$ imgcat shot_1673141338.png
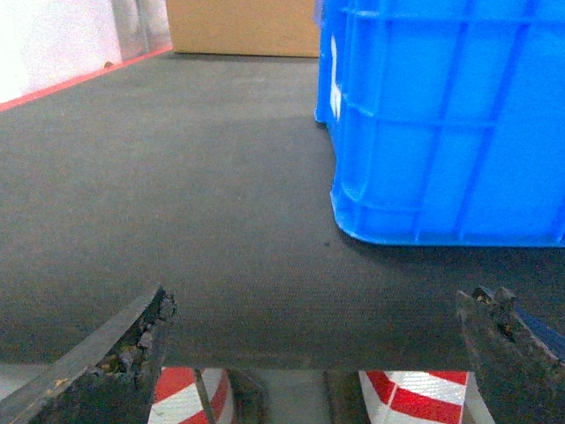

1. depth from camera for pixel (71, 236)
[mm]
259 millimeters.
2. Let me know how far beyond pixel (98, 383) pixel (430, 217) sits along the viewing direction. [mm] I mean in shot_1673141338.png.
158 millimeters.
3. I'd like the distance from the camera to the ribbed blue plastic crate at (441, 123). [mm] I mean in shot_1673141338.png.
191 millimeters.
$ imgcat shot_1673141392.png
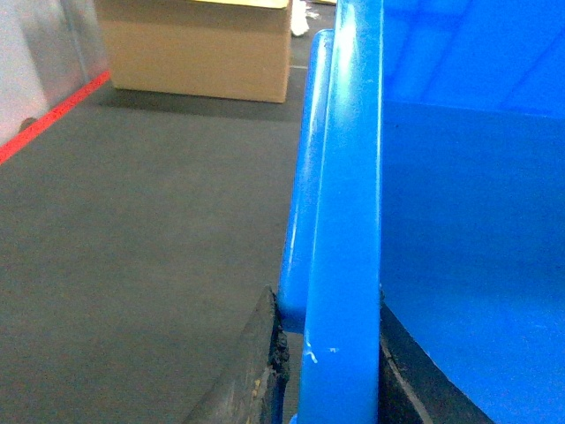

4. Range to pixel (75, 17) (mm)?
941 millimeters.
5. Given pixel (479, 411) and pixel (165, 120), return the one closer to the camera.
Pixel (479, 411).
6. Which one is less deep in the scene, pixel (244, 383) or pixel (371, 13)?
Pixel (244, 383).
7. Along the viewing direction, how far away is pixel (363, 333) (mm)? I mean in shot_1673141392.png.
69 millimeters.
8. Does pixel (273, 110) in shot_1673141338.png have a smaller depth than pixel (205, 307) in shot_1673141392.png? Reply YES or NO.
NO.
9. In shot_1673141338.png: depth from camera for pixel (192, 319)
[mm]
204 millimeters.
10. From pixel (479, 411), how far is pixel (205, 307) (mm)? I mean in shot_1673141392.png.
412 millimeters.
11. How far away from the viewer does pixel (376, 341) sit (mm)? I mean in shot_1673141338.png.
197 millimeters.
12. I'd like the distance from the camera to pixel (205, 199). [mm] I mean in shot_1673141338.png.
305 millimeters.
